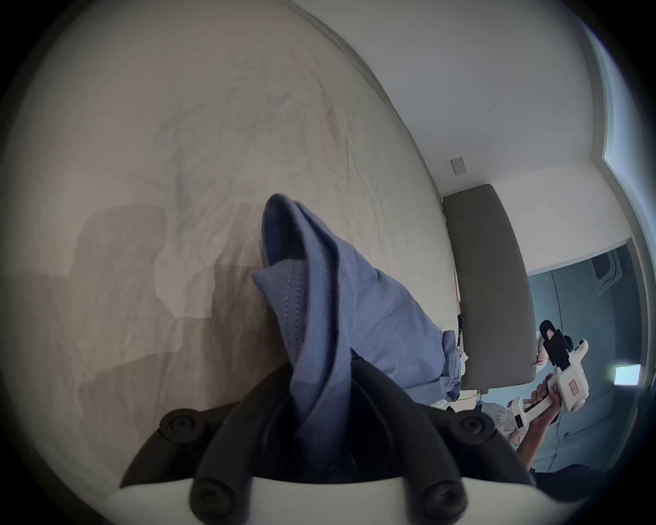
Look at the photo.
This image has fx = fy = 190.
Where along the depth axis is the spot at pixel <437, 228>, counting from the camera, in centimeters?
around 74.7 centimeters
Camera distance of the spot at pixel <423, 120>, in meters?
around 0.938 meters
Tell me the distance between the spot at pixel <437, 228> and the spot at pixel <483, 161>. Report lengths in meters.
around 1.015 meters
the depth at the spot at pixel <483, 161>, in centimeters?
around 104.2 centimeters
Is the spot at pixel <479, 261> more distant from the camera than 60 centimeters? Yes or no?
yes
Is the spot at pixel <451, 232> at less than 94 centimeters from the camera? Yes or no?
no
